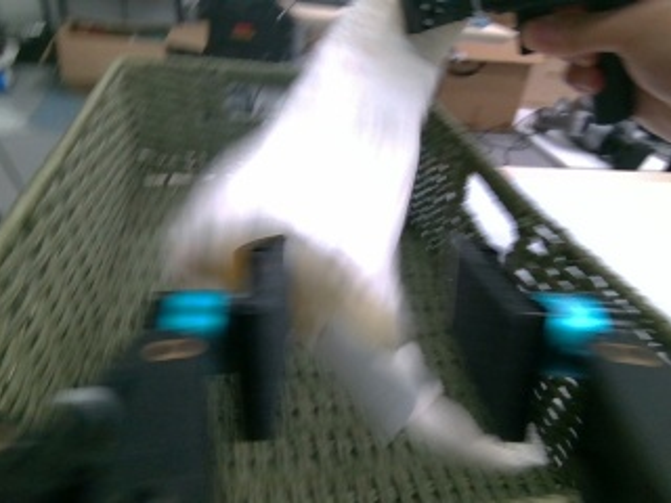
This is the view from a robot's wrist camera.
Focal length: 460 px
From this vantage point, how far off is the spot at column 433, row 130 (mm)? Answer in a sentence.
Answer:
The camera is separated from the spot at column 433, row 130 by 368 millimetres.
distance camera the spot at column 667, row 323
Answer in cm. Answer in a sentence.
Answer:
Seen from the camera, the spot at column 667, row 323 lies at a depth of 17.7 centimetres.
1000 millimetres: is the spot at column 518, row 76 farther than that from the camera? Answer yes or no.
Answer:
Yes
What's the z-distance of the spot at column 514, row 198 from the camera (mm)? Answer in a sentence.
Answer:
From the viewpoint of this photo, the spot at column 514, row 198 is 261 millimetres away.
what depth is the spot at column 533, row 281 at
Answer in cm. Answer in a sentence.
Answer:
The estimated depth of the spot at column 533, row 281 from the camera is 24.6 centimetres.
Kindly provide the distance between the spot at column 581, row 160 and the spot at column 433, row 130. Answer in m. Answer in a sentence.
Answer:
The Euclidean distance from the spot at column 581, row 160 to the spot at column 433, row 130 measures 2.392 metres.
